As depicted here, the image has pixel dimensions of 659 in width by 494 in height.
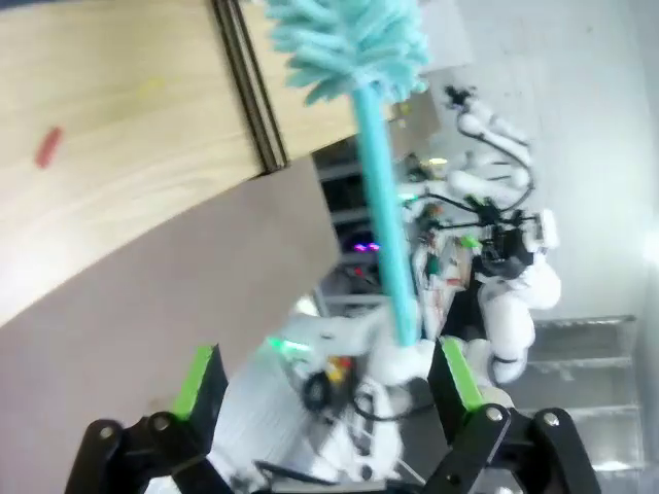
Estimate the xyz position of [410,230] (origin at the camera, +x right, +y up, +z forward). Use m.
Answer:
(0.582, 0.164, 2.396)

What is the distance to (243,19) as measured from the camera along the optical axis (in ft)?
1.26

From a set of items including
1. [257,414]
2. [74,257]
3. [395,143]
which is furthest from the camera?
[395,143]

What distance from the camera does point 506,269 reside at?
69.4cm

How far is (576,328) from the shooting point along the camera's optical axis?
440.5 centimetres

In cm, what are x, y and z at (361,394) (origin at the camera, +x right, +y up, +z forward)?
(15.0, -51.7, 131.3)

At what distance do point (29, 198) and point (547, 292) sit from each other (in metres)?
0.94

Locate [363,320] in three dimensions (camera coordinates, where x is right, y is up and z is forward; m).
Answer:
(0.125, -0.192, 1.080)

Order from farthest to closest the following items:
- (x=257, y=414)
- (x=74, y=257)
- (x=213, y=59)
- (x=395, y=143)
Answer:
(x=395, y=143), (x=257, y=414), (x=213, y=59), (x=74, y=257)

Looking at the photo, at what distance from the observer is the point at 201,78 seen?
0.33 metres

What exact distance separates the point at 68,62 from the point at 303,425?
1213mm

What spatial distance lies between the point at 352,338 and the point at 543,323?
195.08 inches

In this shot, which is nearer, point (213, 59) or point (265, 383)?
point (213, 59)

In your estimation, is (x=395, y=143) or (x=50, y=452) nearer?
(x=50, y=452)

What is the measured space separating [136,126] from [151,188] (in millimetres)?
54

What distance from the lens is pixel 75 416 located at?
503 millimetres

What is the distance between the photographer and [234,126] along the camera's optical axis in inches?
14.82

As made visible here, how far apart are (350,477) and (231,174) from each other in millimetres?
1259

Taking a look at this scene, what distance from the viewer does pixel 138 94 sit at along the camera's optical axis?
267mm

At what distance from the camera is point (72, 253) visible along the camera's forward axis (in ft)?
0.72

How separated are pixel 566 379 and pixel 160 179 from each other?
487.1 centimetres

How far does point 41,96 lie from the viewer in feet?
0.62

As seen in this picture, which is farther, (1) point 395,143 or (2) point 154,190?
(1) point 395,143
